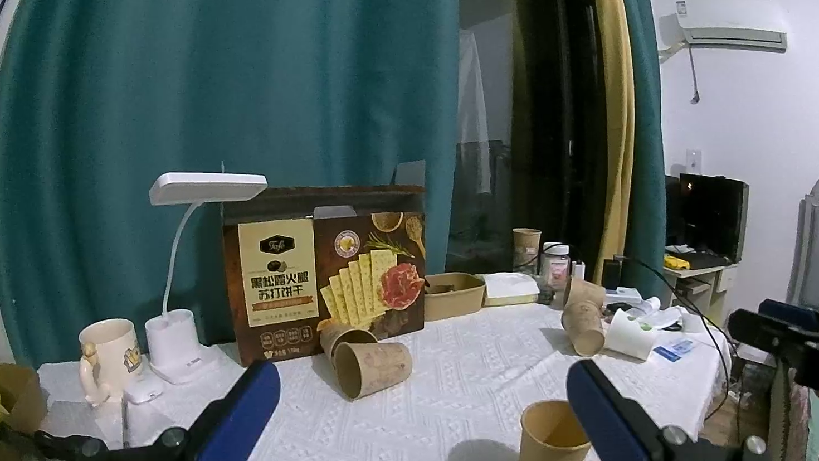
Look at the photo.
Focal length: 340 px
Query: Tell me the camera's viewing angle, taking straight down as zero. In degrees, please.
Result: 82°
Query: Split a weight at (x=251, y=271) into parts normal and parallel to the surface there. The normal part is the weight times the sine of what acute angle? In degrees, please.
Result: 2°
